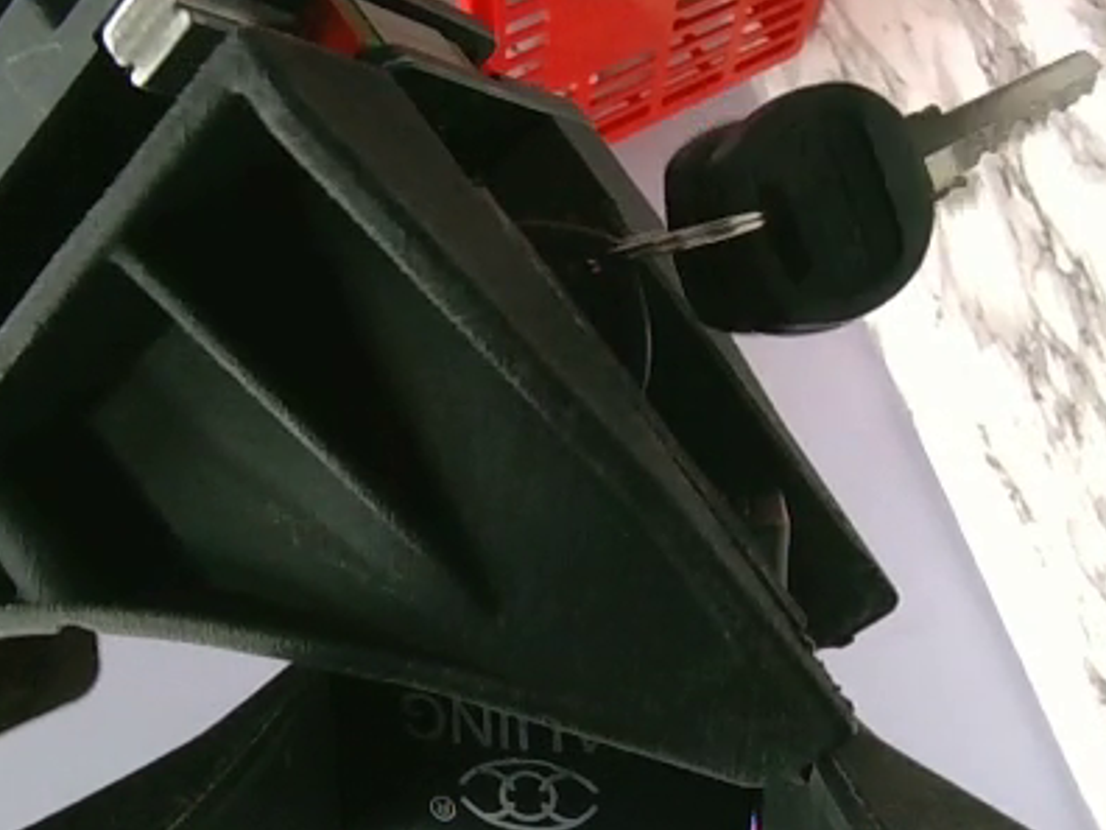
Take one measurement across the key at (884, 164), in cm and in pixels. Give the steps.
Real span ~ 2.2 cm
Opposite edges: (846, 84), (926, 250)
Span in the image = sqrt((926 - 846)**2 + (250 - 84)**2) = 184 px
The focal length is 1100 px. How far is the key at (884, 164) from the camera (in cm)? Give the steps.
Depth = focal length * real span / span in the image = 1100 * 2.2 / 184 = 13.2 cm
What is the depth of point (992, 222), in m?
0.573
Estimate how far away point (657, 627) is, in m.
0.100
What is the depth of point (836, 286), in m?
0.131
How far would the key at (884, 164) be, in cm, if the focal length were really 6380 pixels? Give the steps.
Depth = focal length * real span / span in the image = 6380 * 2.2 / 184 = 76.3 cm
